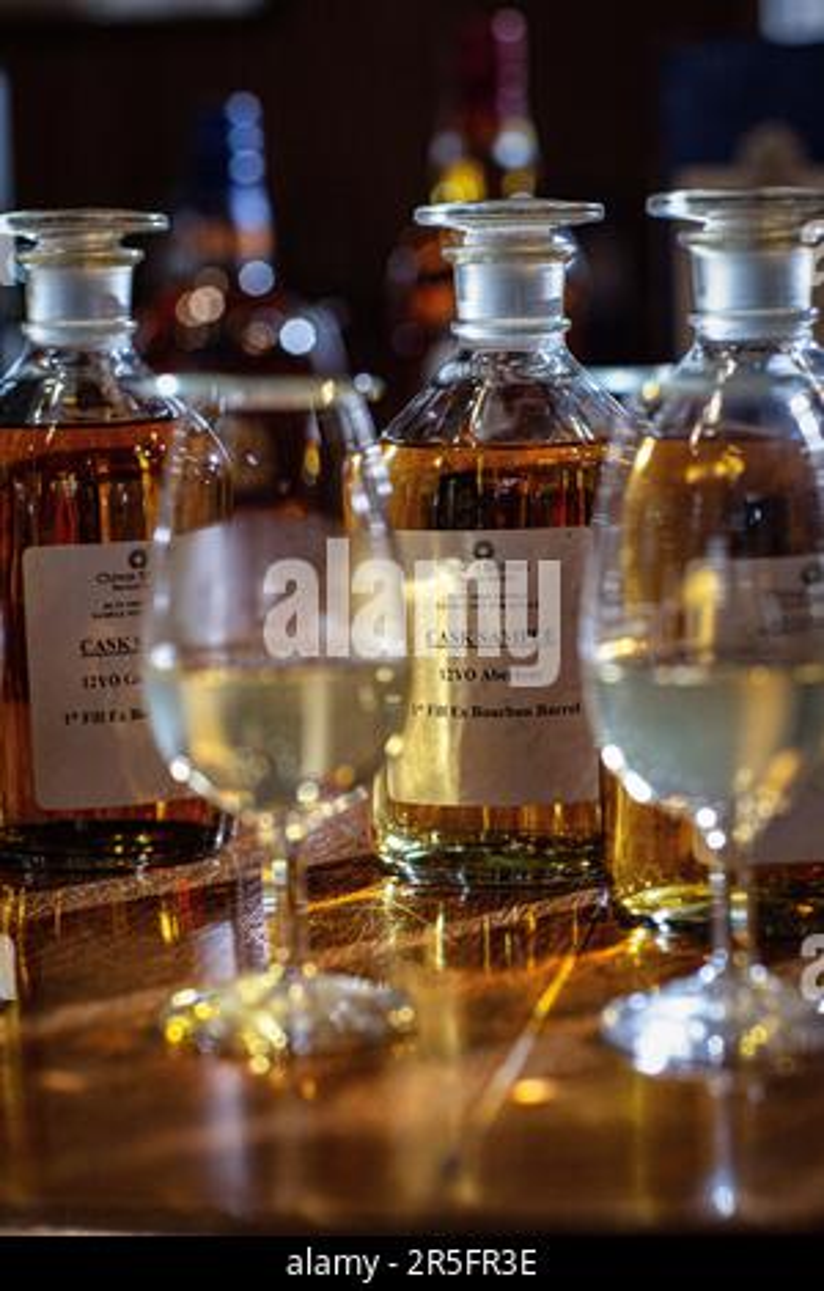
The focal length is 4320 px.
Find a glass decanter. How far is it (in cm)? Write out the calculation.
Location: (493, 517)
Opposite edges: (487, 880), (515, 199)
Size in pixels = √((515 - 487)² + (880 - 199)²) = 682 px
Physical size ≈ 19.9 cm
Distance from the camera = focal length · physical size / size in pixels = 4320 · 19.9 / 682 = 126.1 cm
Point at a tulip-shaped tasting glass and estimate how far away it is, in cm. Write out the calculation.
Location: (278, 677)
Opposite edges: (278, 380), (284, 1056)
Size in pixels = √((284 - 278)² + (1056 - 380)²) = 676 px
Physical size ≈ 17.7 cm
Distance from the camera = focal length · physical size / size in pixels = 4320 · 17.7 / 676 = 113.1 cm
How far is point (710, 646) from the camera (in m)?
1.12
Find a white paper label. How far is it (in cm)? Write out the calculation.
Location: (495, 671)
Opposite edges: (495, 531), (495, 806)
Size in pixels = 806 - 531 = 275 px
Physical size ≈ 8.0 cm
Distance from the camera = focal length · physical size / size in pixels = 4320 · 8.0 / 275 = 125.7 cm
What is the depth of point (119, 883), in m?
1.29
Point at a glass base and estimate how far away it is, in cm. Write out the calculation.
Location: (289, 1017)
Opposite edges: (163, 1023), (410, 1012)
Size in pixels = √((410 - 163)² + (1023 - 1012)²) = 247 px
Physical size ≈ 6.5 cm
Distance from the camera = focal length · physical size / size in pixels = 4320 · 6.5 / 247 = 113.7 cm
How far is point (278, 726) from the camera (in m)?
1.12
